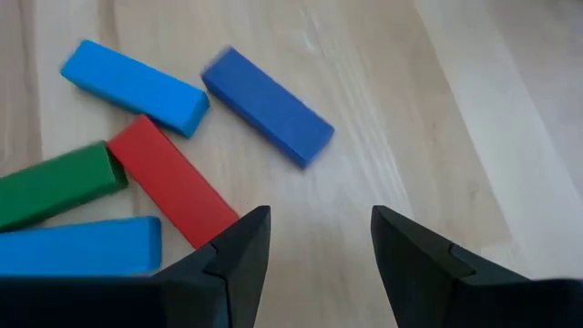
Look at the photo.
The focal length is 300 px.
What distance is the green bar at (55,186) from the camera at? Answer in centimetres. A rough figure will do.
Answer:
14 cm
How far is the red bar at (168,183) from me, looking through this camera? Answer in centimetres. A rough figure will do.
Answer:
14 cm
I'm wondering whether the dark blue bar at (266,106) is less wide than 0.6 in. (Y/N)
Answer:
N
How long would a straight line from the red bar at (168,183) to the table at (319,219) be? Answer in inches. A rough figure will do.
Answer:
3 in
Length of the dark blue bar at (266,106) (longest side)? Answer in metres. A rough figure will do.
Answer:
0.08 m
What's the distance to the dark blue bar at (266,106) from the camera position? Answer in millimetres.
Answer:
154 mm
